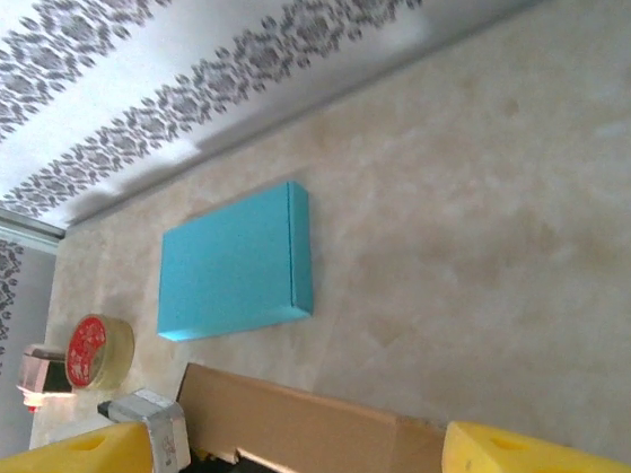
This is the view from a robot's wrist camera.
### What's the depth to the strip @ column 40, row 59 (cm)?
Approximately 45.0 cm.

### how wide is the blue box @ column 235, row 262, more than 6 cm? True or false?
true

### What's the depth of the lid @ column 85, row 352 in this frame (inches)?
The lid @ column 85, row 352 sits about 22.6 in away.

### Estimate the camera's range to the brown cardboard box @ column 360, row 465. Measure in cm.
Somewhere near 20.4 cm.

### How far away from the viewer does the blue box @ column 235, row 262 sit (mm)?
459 mm, roughly.

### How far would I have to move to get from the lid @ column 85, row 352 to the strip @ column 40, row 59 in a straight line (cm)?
Close to 34.5 cm.

